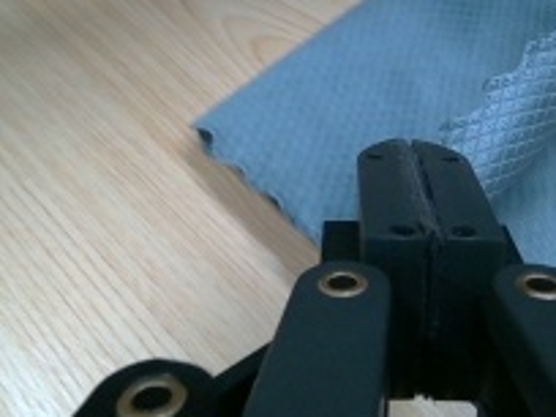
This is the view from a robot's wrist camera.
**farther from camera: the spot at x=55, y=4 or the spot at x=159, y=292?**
the spot at x=55, y=4

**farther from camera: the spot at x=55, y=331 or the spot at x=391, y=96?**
the spot at x=391, y=96

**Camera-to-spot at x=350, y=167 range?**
about 14.8 cm

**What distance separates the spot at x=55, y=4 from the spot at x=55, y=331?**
about 11.8 cm

